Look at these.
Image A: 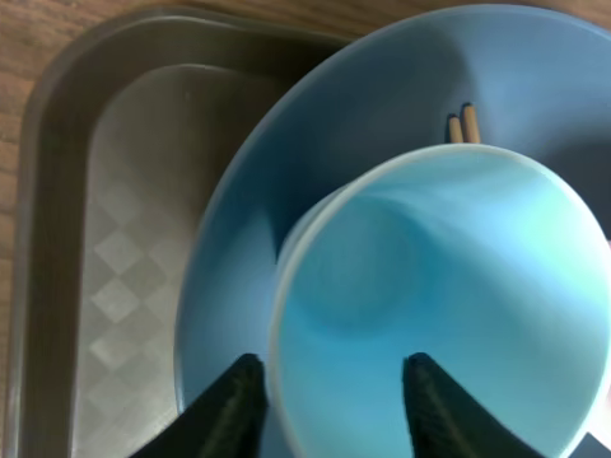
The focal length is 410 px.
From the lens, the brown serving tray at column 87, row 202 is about 14.7 cm away.
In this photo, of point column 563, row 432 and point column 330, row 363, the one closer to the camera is point column 563, row 432.
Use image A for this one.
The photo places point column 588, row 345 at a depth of 8.7 cm.
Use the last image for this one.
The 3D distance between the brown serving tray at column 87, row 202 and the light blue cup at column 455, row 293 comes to 12.8 cm.
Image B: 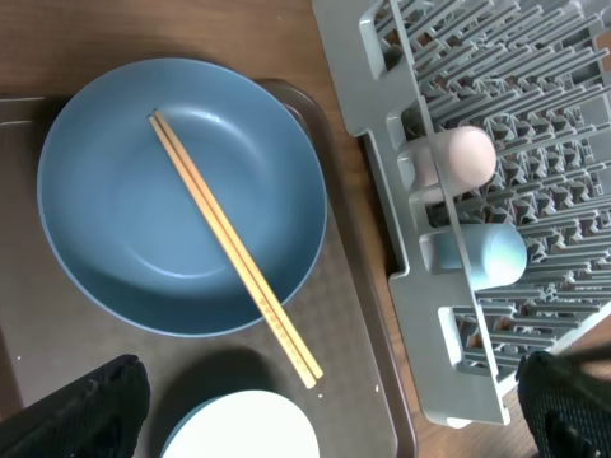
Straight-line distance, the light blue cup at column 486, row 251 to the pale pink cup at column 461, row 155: 8.9 cm.
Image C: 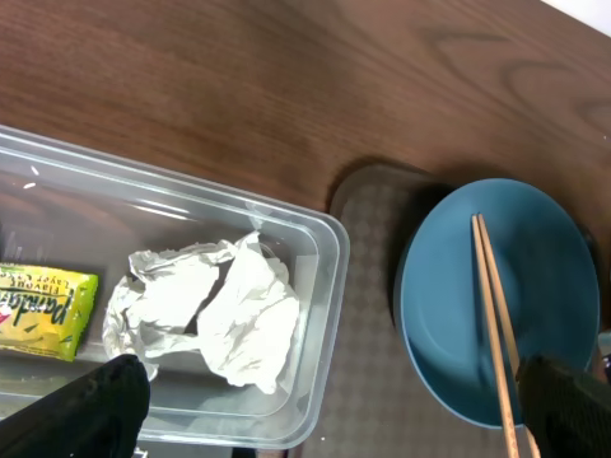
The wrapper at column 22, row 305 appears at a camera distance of 27.3 cm.
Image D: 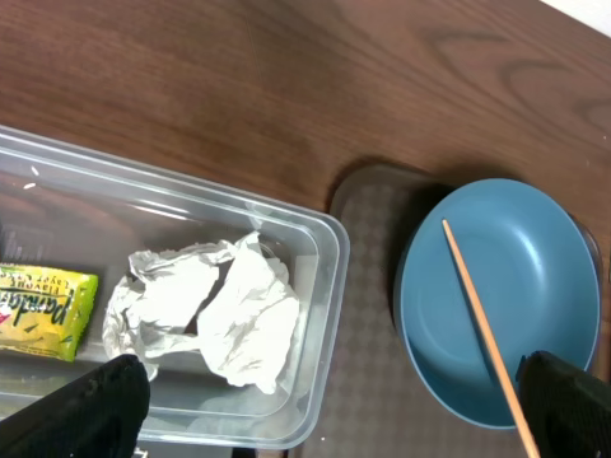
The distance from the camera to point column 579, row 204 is 42.7 cm.
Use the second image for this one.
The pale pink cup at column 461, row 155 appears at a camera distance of 36.0 cm.
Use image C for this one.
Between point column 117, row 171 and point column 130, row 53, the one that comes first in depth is point column 117, row 171.
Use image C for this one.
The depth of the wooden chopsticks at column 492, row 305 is 35.3 cm.
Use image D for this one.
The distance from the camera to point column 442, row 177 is 38.3 cm.
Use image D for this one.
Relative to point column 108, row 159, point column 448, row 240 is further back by 15.5 cm.
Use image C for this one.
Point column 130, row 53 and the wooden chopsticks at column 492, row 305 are 35.9 cm apart.
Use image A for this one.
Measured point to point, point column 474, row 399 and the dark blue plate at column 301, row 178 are 8.1 cm apart.
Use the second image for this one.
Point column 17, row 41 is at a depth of 30.6 cm.
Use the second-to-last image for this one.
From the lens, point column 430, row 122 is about 38.5 cm away.
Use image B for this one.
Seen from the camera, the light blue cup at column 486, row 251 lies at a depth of 36.3 cm.
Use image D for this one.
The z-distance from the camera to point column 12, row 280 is 27.3 cm.
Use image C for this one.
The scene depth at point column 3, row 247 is 28.2 cm.
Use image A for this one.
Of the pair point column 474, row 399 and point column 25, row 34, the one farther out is point column 25, row 34.
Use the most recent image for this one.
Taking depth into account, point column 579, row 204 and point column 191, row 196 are 40.6 cm apart.
